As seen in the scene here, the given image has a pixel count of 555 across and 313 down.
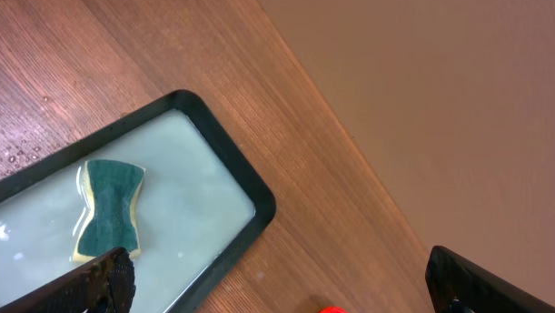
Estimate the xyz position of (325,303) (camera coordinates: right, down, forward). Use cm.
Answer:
(6.8, 20.8, 41.3)

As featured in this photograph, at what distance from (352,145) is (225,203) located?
295 millimetres

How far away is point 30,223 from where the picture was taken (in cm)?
25.2

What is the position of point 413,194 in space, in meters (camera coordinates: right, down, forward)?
(0.253, 0.070, 0.542)

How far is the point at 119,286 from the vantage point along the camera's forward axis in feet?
0.29

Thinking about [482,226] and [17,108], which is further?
[482,226]

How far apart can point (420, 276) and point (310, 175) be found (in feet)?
1.03

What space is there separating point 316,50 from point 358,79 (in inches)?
3.48

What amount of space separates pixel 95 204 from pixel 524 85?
0.50 m

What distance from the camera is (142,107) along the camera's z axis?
313 mm

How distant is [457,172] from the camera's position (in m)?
0.47

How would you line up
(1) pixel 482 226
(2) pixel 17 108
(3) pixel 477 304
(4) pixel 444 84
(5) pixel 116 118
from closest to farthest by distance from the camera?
(3) pixel 477 304, (2) pixel 17 108, (5) pixel 116 118, (4) pixel 444 84, (1) pixel 482 226

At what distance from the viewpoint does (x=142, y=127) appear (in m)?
0.33

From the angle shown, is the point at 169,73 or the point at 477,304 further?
the point at 169,73

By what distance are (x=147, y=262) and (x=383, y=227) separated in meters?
0.41

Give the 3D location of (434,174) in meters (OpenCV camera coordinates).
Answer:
(0.267, 0.030, 0.496)

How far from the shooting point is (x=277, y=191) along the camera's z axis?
1.387 ft

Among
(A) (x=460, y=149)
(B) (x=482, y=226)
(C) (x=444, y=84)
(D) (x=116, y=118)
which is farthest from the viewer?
(B) (x=482, y=226)

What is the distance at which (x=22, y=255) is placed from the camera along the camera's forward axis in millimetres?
243

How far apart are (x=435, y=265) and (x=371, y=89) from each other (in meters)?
0.43

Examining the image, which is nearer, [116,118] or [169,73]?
[116,118]

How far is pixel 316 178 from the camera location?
1.564 feet

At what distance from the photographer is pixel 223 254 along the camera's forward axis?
13.25 inches
